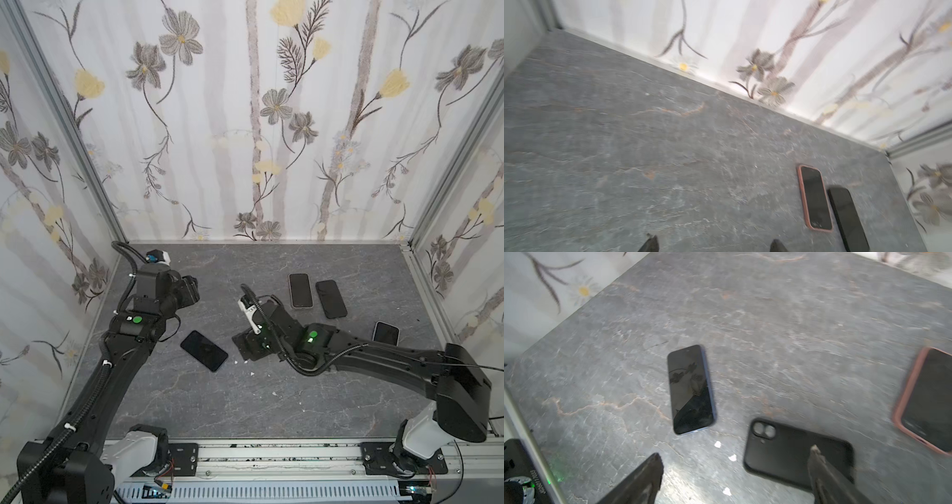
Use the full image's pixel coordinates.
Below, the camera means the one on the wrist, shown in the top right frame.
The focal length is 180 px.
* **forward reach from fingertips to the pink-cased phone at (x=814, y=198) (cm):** 27.5
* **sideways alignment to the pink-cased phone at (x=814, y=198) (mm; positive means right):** 255
